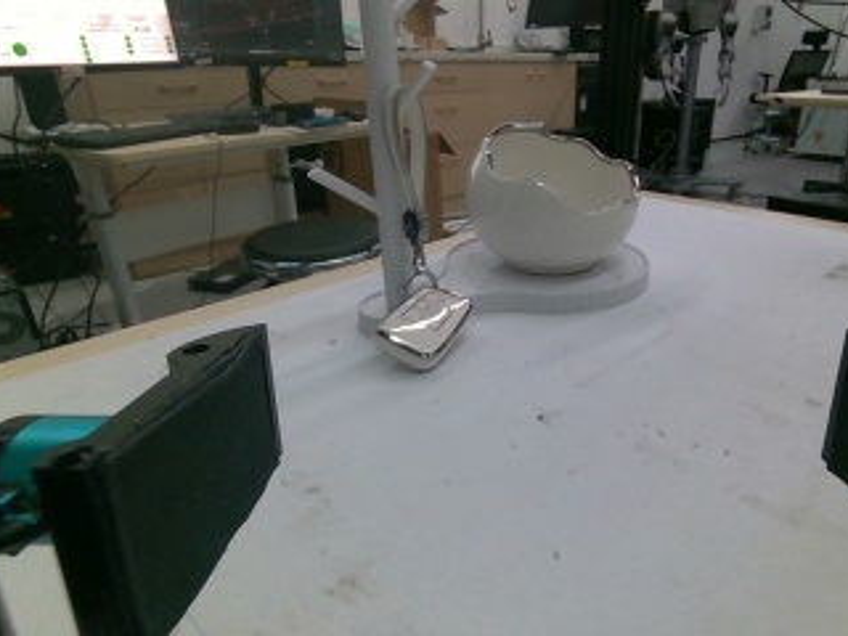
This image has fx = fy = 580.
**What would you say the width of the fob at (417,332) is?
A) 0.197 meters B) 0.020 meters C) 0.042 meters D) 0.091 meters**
C

